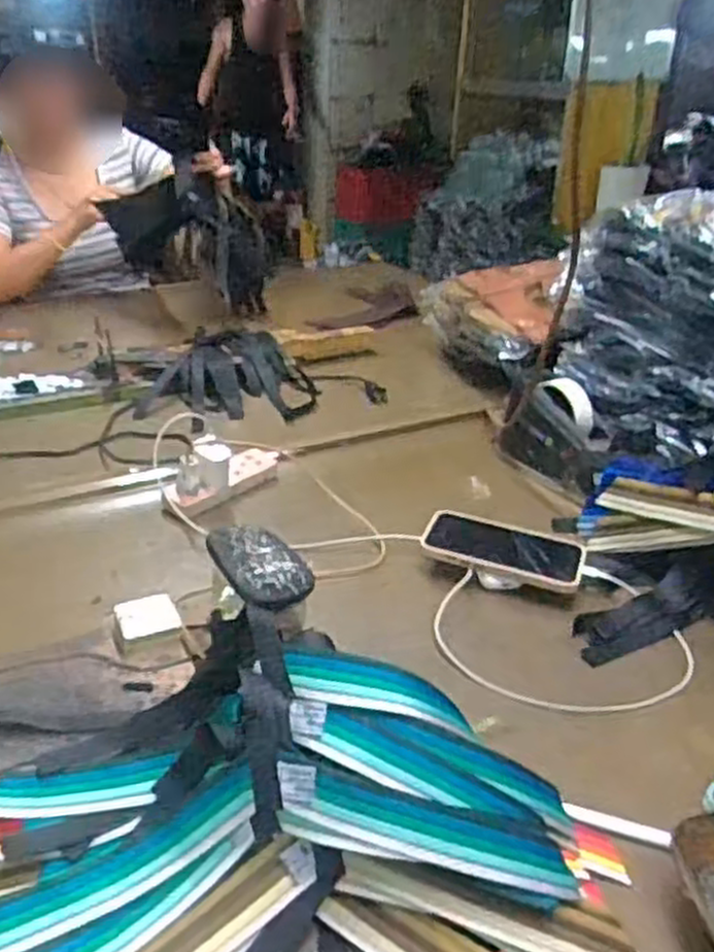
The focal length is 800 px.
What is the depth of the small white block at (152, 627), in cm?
66.2
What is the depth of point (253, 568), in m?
0.596
